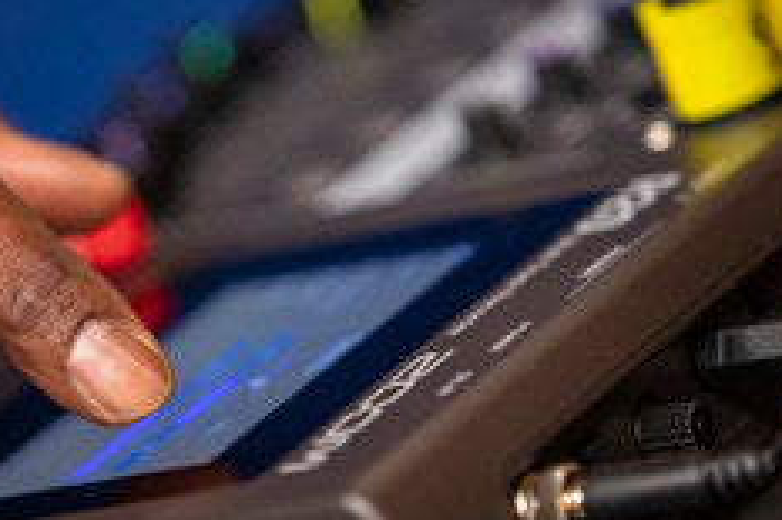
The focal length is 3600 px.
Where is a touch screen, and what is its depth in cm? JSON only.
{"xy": [229, 370], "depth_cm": 54.4}
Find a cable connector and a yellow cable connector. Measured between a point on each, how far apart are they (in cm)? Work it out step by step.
Cable connector: pixel (636, 491), depth ≈ 48.2 cm
Yellow cable connector: pixel (713, 52), depth ≈ 56.8 cm
Gap across the image ≈ 7.0 cm
Depth gap = 56.8 − 48.2 = 8.6 cm
Total distance = √(gap across the image² + depth gap²) = √(7.0² + 8.6²) = 11.1 cm
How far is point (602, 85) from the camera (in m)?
0.631
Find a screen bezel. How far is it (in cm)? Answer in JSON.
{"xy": [300, 404], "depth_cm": 50.5}
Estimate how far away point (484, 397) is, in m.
0.477
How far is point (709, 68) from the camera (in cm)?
56.9
